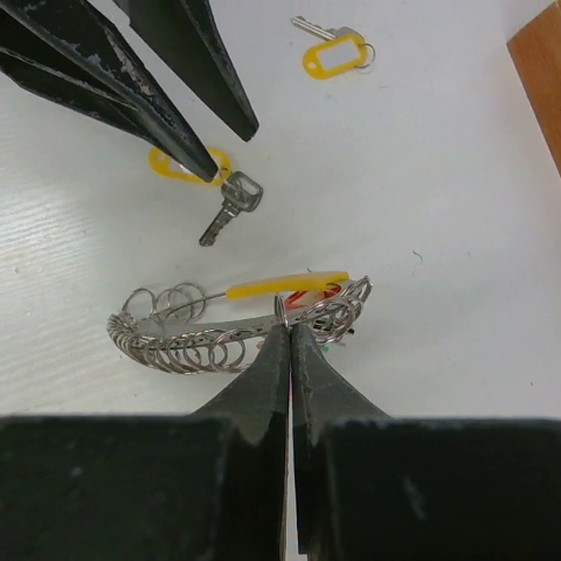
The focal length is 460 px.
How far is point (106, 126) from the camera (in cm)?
26.5
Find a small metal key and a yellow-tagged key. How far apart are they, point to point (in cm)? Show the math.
Small metal key: pixel (242, 192), depth ≈ 28.2 cm
Yellow-tagged key: pixel (327, 59), depth ≈ 30.9 cm
Difference across the image ≈ 11.1 cm
Depth difference = 30.9 - 28.2 = 2.7 cm
Distance = √(difference across the image² + depth difference²) = √(11.1² + 2.7²) = 11.4 cm
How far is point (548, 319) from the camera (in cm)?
33.3
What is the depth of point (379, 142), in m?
0.31
